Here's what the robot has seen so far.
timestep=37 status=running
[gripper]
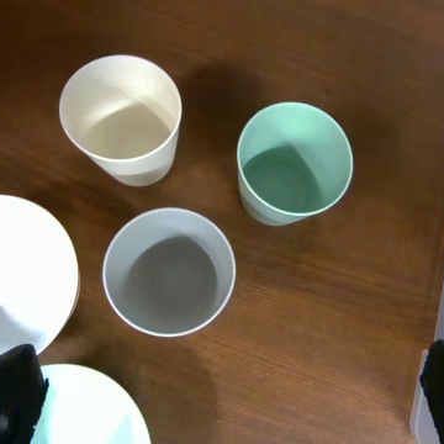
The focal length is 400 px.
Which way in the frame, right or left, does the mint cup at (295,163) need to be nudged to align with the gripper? Left
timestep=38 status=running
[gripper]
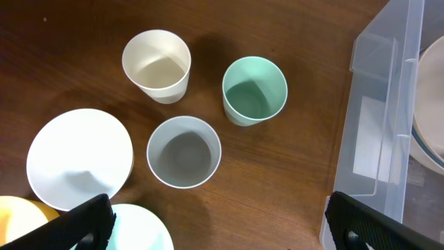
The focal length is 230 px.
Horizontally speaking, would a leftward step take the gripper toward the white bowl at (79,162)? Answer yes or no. Yes
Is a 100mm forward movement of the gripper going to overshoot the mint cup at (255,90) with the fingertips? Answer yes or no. No
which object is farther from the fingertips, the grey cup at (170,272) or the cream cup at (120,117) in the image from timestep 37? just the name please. The cream cup
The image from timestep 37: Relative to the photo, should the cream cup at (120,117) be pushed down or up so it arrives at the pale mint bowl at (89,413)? Down
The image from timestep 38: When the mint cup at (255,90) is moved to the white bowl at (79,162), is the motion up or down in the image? Down
